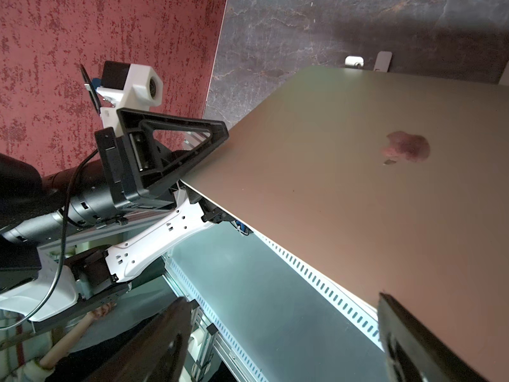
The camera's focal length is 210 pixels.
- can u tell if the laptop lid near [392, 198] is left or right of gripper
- That's right.
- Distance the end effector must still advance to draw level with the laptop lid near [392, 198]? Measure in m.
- That'd be 0.056 metres.
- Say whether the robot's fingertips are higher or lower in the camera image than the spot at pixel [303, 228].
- The robot's fingertips are lower in the camera image.
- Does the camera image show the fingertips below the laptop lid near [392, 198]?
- Yes.
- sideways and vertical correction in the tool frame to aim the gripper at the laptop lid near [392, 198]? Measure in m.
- Move 0.069 metres to the right and 0.022 metres up.
